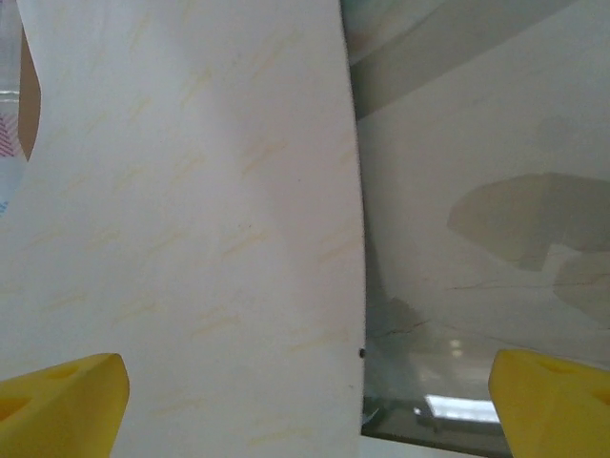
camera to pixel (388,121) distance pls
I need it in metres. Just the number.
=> 0.150
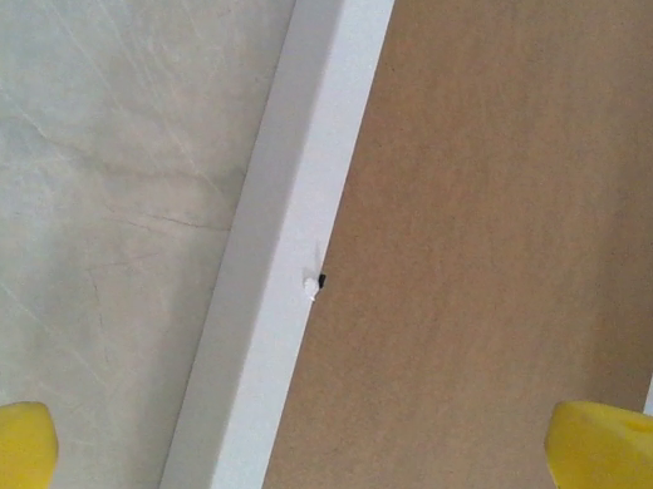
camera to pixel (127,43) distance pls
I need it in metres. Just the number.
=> 0.122
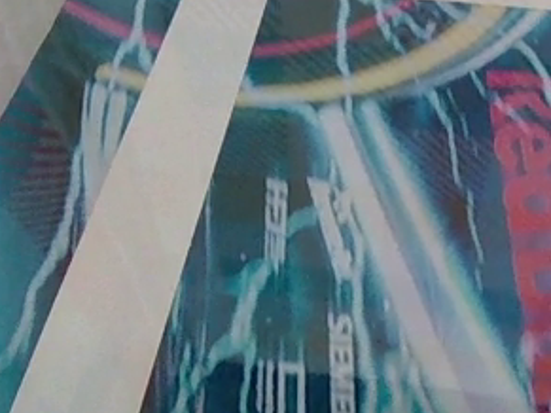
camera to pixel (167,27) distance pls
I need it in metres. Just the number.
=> 0.224
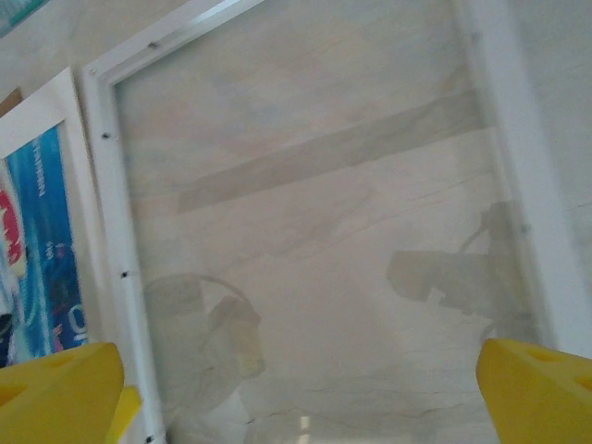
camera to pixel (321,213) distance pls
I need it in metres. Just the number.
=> 0.267
